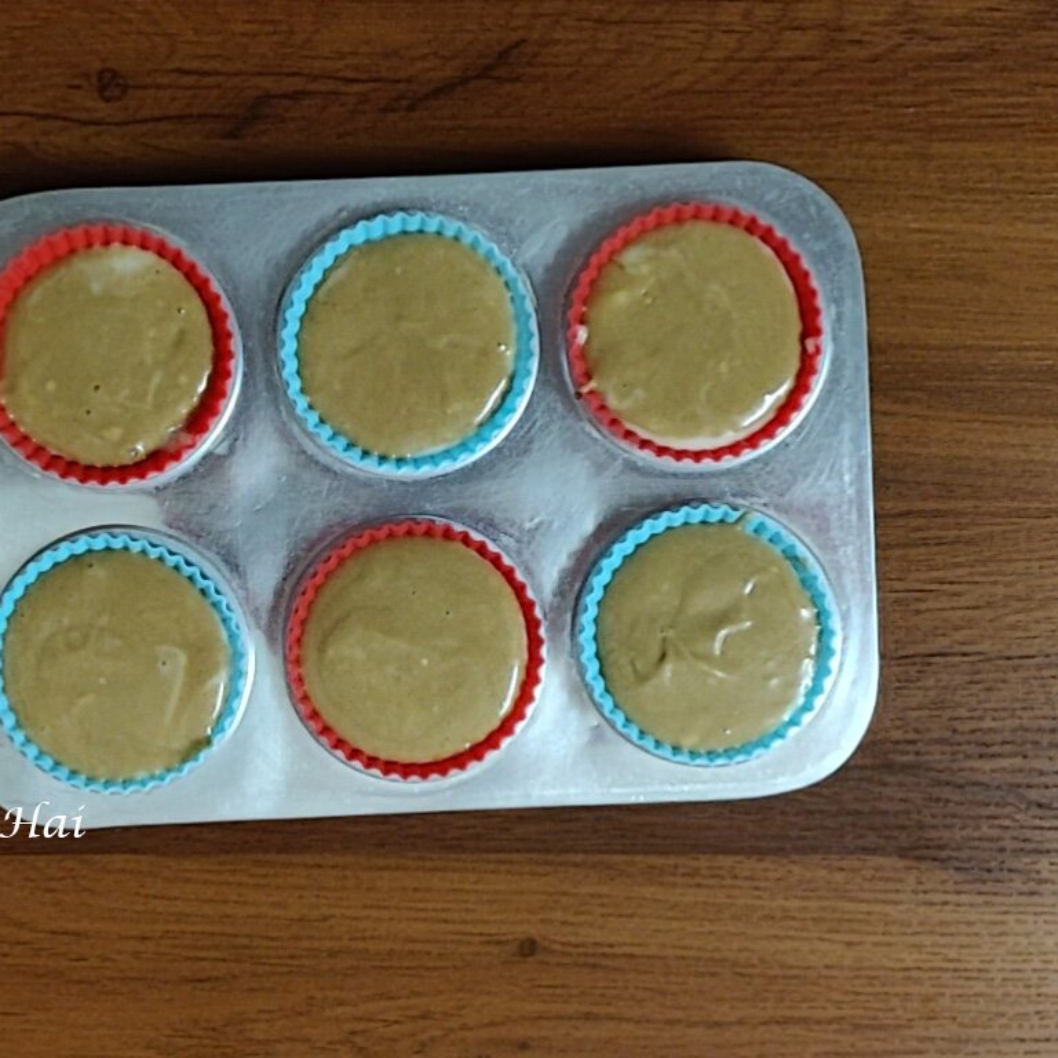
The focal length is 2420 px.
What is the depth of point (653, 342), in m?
0.671
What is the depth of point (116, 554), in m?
0.676
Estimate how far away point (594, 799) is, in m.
0.677
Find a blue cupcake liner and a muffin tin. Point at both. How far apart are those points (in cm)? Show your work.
Blue cupcake liner: pixel (799, 569), depth ≈ 67.3 cm
Muffin tin: pixel (327, 498), depth ≈ 68.0 cm
Offset across the image ≈ 13.3 cm
Depth offset = 68.0 − 67.3 = 0.7 cm
Total distance = √(offset across the image² + depth offset²) = √(13.3² + 0.7²) = 13.3 cm
